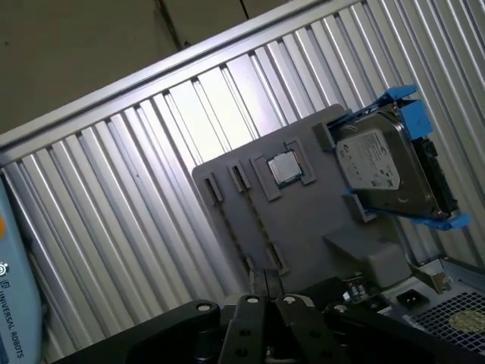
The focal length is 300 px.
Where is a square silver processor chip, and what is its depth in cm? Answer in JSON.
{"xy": [285, 168], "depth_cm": 35.9}
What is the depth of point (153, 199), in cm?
37.4
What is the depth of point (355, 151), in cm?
31.1
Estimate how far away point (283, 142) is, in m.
0.365
